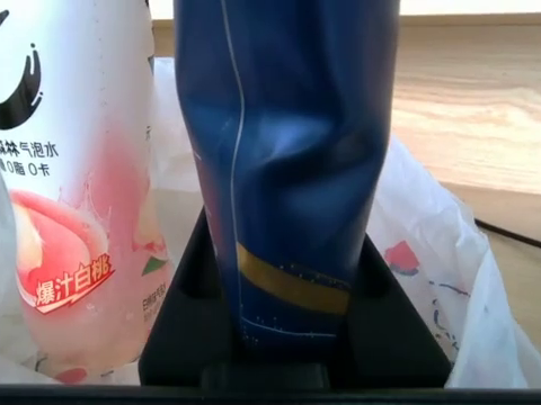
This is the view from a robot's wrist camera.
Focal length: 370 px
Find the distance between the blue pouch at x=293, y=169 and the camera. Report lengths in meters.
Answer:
Around 0.051 m.
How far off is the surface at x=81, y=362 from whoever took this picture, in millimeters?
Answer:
Around 158 mm.
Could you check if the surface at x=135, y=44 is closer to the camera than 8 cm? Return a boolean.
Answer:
False
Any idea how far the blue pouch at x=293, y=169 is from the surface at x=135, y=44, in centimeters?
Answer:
Around 10.8 cm.
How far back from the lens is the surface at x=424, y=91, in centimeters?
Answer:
Around 39.8 cm.
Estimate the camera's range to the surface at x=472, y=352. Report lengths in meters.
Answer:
Around 0.142 m.
